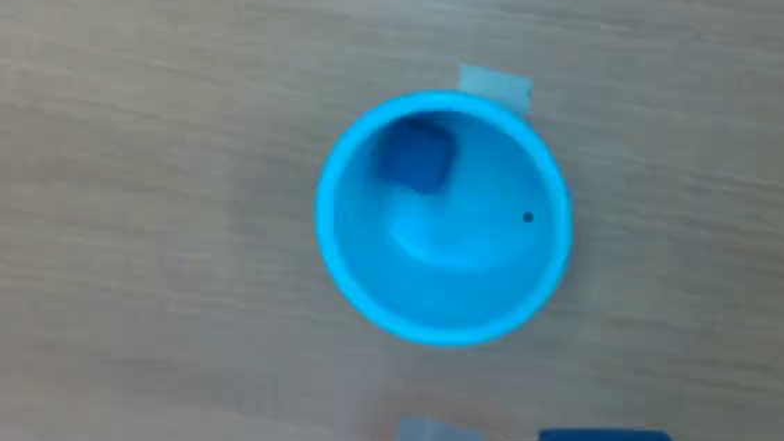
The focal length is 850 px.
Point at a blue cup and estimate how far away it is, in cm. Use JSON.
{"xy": [442, 206], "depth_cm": 39.4}
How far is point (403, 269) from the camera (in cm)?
38.2
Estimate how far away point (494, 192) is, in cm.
38.8
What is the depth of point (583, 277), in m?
0.397
